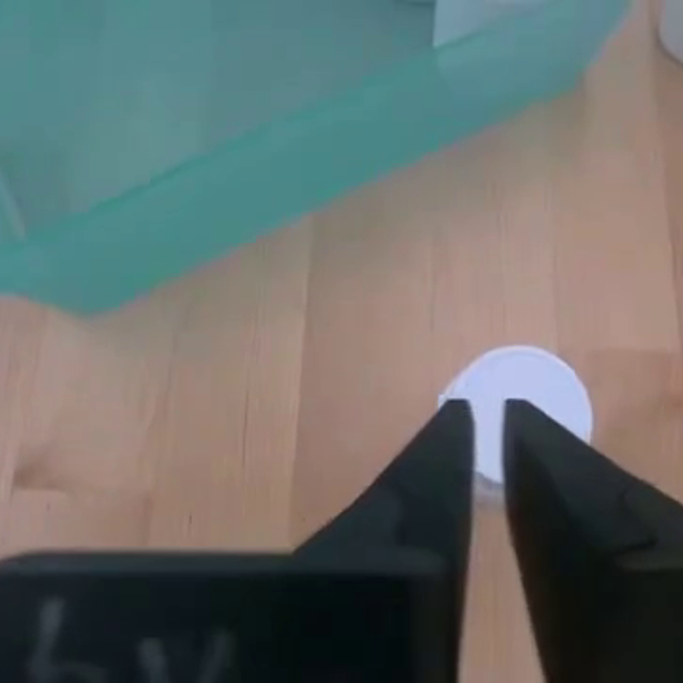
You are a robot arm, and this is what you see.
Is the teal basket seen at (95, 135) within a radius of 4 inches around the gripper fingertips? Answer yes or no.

No.

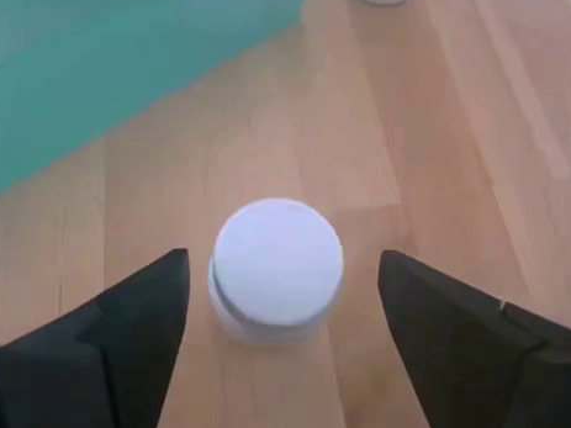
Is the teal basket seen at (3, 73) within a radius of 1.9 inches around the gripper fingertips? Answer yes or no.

No.

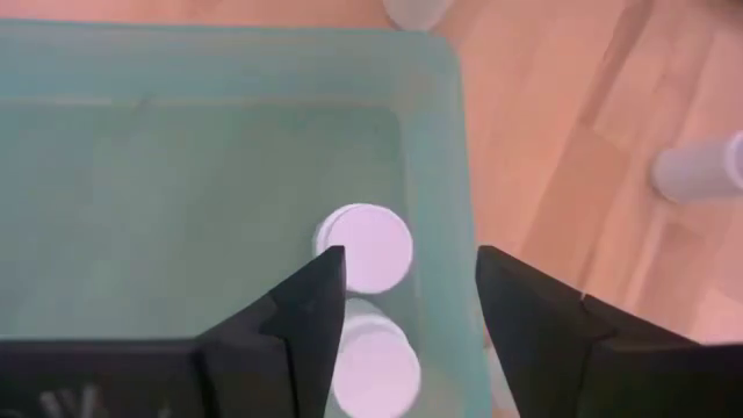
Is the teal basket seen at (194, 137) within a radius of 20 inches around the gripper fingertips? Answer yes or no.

Yes.

